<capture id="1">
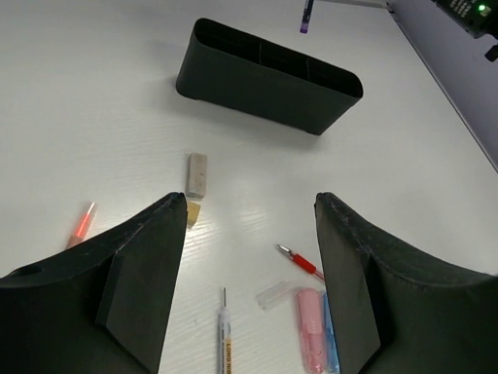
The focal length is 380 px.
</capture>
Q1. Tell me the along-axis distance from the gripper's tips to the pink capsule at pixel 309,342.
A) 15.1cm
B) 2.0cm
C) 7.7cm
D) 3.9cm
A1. B

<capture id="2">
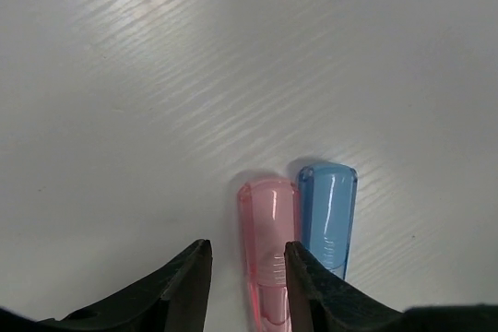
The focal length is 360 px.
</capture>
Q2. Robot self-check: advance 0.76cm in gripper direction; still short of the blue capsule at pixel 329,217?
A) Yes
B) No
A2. A

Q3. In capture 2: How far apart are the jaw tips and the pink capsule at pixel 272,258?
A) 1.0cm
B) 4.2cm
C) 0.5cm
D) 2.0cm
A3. D

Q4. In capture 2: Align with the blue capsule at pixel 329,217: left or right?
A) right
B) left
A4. A

